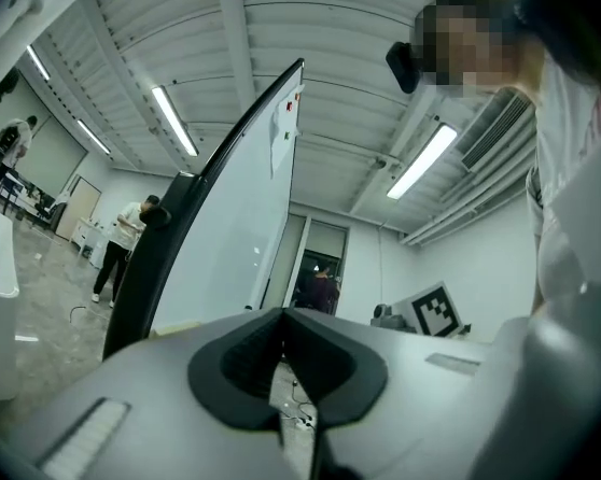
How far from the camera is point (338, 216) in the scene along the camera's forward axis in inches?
114.71

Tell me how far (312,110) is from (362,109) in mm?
476

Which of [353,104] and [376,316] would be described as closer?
[376,316]

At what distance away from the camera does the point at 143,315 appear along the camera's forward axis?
9.2 cm

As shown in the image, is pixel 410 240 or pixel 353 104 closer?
pixel 353 104

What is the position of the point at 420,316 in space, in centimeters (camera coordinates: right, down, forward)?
(13.2, 8.5, 15.1)

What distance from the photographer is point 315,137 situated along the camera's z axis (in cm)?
141.6

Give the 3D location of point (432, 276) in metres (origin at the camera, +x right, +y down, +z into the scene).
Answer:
(2.275, 0.637, 2.403)

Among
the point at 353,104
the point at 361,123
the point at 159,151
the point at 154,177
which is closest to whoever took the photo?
the point at 353,104

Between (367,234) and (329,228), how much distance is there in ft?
2.33

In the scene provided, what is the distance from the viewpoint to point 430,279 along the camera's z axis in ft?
7.95

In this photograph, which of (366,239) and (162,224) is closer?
(162,224)

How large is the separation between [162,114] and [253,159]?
8.566ft

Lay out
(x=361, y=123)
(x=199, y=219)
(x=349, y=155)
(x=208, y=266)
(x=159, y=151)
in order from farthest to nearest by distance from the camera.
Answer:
1. (x=159, y=151)
2. (x=349, y=155)
3. (x=361, y=123)
4. (x=208, y=266)
5. (x=199, y=219)

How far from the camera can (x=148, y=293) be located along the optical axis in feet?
0.32

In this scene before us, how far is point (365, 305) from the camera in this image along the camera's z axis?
2.42 metres

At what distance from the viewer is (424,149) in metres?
1.16

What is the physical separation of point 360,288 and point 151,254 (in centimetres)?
274.3

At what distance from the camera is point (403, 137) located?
1220 mm

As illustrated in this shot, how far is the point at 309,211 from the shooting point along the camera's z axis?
291.3 cm

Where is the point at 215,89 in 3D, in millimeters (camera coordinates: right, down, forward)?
(-853, -1575, 1168)

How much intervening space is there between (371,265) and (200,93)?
11.094 ft

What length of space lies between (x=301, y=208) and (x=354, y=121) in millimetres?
1761
